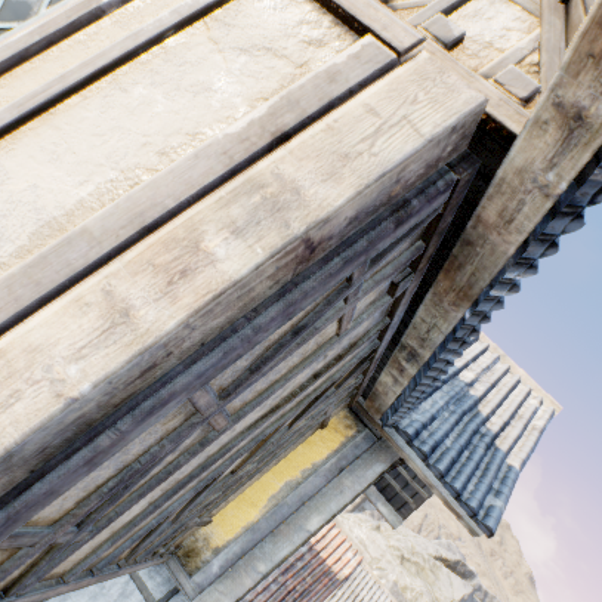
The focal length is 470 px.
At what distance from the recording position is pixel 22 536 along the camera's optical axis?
67.0 inches

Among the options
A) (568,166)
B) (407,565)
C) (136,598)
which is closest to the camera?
(568,166)

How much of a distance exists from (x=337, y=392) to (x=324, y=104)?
3.00 meters

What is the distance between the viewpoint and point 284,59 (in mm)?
2026

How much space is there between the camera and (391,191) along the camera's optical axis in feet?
6.30

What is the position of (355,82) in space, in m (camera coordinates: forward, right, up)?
(1.92, 0.20, 0.82)

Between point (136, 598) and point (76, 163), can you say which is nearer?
point (76, 163)

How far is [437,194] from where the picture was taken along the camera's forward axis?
2072 mm

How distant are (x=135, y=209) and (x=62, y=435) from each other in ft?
2.66

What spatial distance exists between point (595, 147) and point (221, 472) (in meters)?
2.94

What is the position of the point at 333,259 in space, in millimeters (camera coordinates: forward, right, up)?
(1913, 125, 153)

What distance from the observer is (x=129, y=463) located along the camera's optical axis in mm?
2016

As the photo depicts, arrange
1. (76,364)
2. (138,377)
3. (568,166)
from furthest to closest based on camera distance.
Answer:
(568,166), (138,377), (76,364)

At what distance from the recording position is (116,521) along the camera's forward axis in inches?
101

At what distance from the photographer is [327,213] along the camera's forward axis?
1705mm

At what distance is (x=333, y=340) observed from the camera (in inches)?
110

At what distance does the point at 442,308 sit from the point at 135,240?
1.93 meters

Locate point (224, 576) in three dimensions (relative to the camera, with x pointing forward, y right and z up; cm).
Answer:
(516, -90, -322)

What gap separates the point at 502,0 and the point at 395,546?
156 feet

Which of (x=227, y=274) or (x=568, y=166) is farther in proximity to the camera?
(x=568, y=166)

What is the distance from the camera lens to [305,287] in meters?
1.86

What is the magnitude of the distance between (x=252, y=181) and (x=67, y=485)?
1.30m

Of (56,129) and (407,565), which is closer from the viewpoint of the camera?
(56,129)
